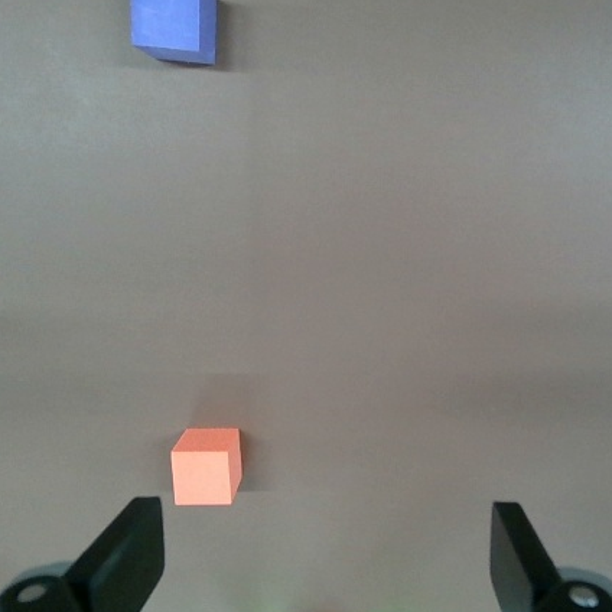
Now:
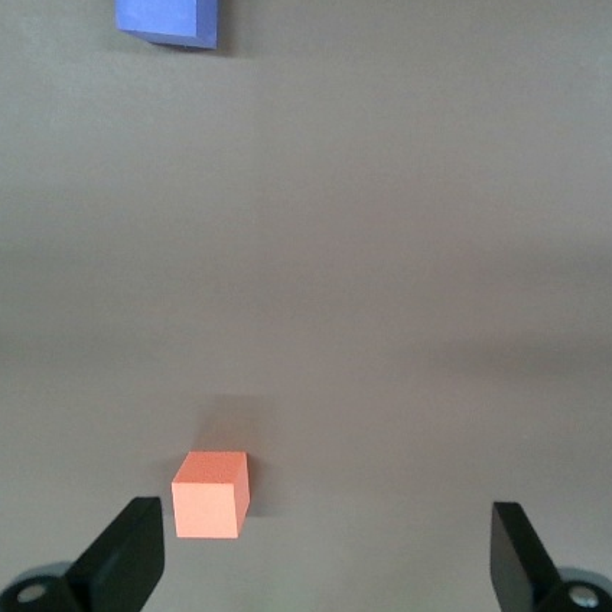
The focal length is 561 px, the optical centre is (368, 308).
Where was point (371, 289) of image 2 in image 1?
[351, 273]
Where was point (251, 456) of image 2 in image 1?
[244, 433]
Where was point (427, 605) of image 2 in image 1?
[409, 577]
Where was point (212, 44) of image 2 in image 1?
[212, 59]
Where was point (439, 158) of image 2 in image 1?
[408, 157]
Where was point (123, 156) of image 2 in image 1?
[132, 157]
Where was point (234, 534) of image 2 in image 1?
[228, 501]
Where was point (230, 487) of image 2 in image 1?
[225, 454]
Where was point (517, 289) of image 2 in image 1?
[480, 272]
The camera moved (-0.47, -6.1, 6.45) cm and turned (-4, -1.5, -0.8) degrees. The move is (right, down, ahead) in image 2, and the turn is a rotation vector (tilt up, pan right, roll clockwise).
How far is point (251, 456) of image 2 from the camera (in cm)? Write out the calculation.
In image 1: (244, 433)
Lens distortion: small
Without the rotation = (244, 433) rotated by (4, 1.5, 0.8) degrees = (259, 390)
Parallax in y = 390 − 456 = -66 px
Pixels from centre = 390 − 308 = 82 px
Depth = (focal length × move down − pixels from centre × move ahead) ÷ parallax = (561 × (-6.1) − 82 × 6.45) ÷ (-66) = (-3422.1 − 528.9) ÷ (-66) = -3951 ÷ (-66) = 59.9 cm
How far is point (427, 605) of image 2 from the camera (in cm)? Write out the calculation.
In image 1: (409, 577)
Lens distortion: small
Without the rotation = (409, 577) rotated by (4, 1.5, 0.8) degrees = (419, 531)
Parallax in y = 531 − 605 = -74 px
Pixels from centre = 531 − 308 = 223 px
Depth = (focal length × move down − pixels from centre × move ahead) ÷ parallax = (561 × (-6.1) − 223 × 6.45) ÷ (-74) = (-3422.1 − 1438.35) ÷ (-74) = -4860.45 ÷ (-74) = 65.7 cm
